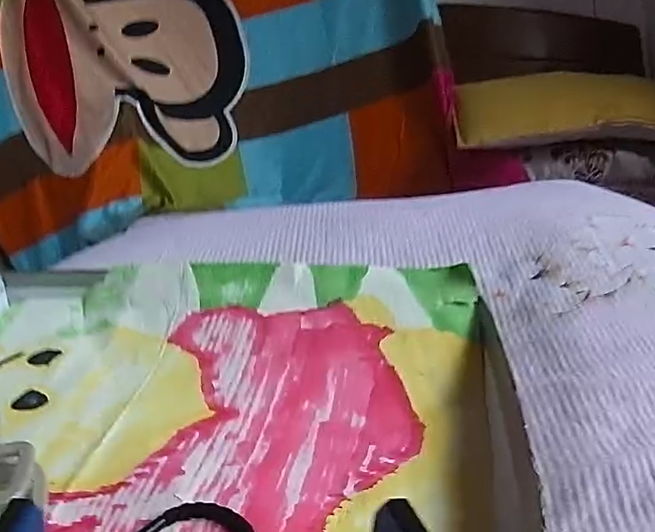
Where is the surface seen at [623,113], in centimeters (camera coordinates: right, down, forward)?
(64.0, -34.3, 100.6)

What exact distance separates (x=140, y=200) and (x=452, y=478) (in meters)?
1.151

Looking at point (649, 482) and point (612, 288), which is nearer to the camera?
point (649, 482)

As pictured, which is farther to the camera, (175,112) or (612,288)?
(175,112)

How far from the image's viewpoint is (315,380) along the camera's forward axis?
0.281 metres

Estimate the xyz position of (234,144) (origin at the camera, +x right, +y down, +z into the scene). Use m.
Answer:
(-0.232, -0.320, 1.389)

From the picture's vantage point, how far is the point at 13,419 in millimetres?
246

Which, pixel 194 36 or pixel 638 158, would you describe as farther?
pixel 194 36

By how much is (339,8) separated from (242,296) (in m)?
1.266

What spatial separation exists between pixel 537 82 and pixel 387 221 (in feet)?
3.104

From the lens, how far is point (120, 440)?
0.236 metres

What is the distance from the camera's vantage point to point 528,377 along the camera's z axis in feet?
0.888

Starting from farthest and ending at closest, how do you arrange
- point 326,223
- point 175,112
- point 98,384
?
point 175,112
point 326,223
point 98,384

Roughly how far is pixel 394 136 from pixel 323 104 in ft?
0.669

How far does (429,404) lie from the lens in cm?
26.1

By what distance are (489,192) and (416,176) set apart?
0.816 m

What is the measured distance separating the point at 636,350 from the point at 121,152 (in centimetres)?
119.3

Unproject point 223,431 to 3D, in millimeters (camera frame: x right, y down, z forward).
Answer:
(-48, 78, 246)

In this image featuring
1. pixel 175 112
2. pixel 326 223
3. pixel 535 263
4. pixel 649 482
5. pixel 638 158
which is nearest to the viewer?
pixel 649 482

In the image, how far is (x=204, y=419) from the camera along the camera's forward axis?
0.256 metres

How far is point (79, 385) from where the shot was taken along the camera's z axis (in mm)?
278

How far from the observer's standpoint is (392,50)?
132.7 centimetres

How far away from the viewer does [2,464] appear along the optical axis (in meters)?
0.178
